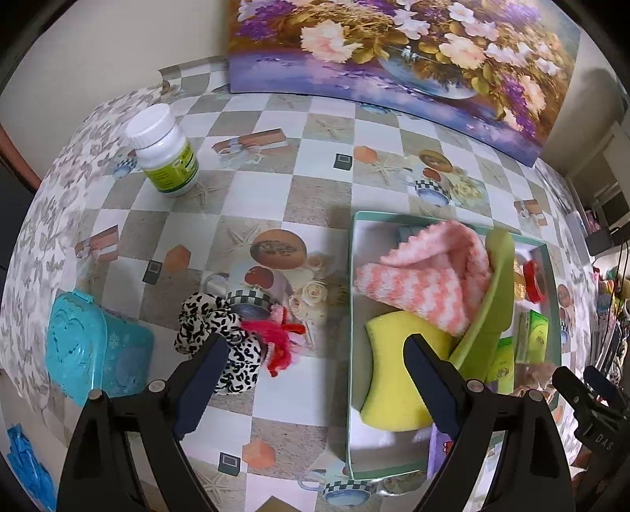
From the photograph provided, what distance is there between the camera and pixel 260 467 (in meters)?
0.160

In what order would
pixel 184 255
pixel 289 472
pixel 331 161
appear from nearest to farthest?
1. pixel 289 472
2. pixel 184 255
3. pixel 331 161

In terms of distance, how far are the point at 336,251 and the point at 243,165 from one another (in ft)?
0.491

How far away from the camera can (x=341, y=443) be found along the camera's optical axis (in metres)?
0.172

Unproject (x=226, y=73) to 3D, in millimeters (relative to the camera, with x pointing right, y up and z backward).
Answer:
(-157, 354, -305)

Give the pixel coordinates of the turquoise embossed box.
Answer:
(95,347)

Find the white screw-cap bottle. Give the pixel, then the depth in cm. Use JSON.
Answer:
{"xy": [165, 151], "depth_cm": 17.6}

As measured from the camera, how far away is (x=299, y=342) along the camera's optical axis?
0.655 feet

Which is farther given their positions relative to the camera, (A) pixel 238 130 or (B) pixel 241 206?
(A) pixel 238 130

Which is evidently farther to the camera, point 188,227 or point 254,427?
point 188,227

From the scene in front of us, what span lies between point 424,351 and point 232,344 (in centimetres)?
14.0

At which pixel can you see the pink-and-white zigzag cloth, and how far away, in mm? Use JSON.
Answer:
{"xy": [429, 271], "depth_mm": 177}

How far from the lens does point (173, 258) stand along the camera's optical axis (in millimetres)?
216

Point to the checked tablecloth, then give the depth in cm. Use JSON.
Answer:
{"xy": [276, 129], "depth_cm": 27.6}

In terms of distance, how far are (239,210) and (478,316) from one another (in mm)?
238

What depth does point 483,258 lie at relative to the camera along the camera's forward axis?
15.4cm

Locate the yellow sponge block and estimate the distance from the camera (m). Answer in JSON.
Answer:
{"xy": [390, 370], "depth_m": 0.161}

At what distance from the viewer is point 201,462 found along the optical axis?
6.09 inches

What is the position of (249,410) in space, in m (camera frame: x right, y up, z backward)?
(-0.055, -0.120, -0.178)

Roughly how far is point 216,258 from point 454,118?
1.344 ft

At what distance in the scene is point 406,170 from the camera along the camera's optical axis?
0.265m

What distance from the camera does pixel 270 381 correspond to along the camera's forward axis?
0.615 ft
